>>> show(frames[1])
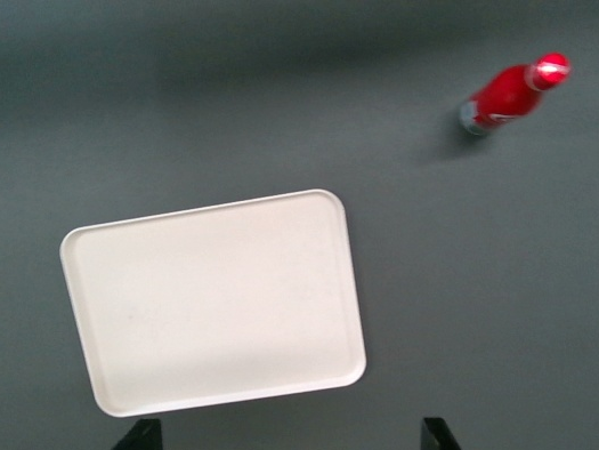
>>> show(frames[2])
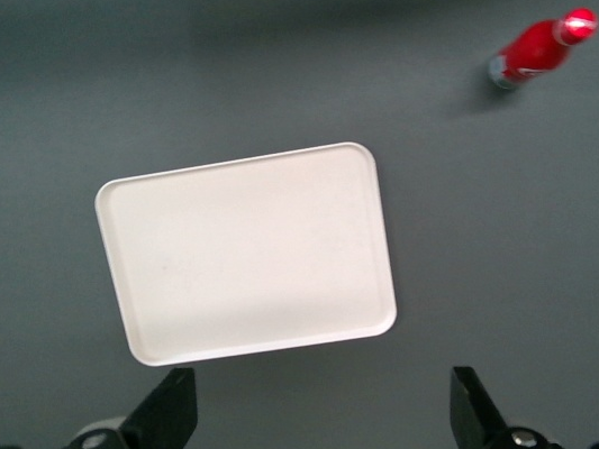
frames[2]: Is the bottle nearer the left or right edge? right
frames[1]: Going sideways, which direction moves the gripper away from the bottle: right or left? left
